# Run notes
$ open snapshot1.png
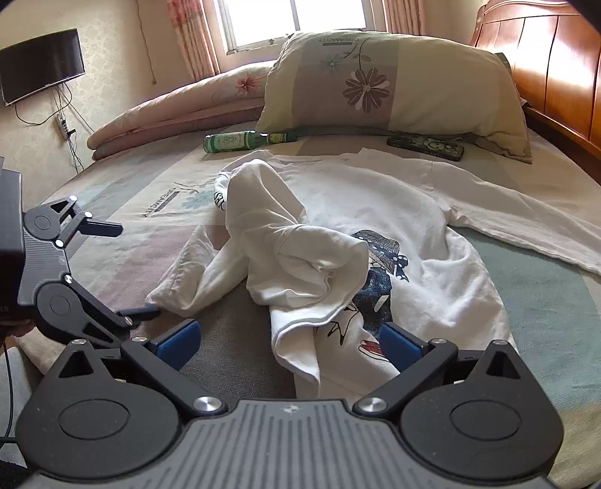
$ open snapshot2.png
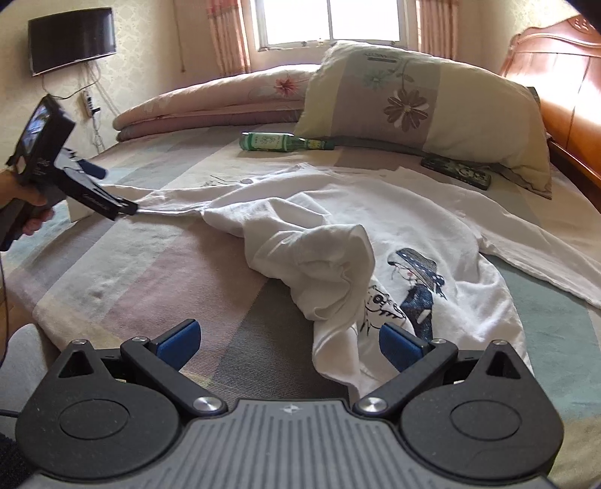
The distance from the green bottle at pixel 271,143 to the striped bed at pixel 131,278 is 48.3 cm.
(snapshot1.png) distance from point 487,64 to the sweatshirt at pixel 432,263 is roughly 58.6 cm
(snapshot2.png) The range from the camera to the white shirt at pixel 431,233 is 33.9 cm.
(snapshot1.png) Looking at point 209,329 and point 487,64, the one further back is point 487,64.
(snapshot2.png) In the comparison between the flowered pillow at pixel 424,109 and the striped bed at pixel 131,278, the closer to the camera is the striped bed.
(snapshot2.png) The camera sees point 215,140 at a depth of 83.1 cm.
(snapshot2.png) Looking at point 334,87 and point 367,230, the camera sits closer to point 367,230.
